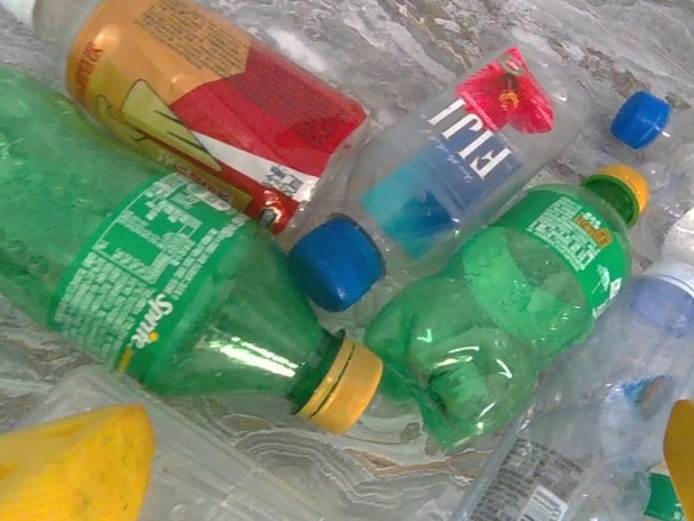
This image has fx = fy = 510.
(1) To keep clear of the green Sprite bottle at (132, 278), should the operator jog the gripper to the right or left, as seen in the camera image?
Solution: Right.
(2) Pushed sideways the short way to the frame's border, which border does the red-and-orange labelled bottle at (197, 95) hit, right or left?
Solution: Left.
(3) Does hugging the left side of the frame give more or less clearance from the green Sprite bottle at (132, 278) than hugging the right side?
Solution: Less.
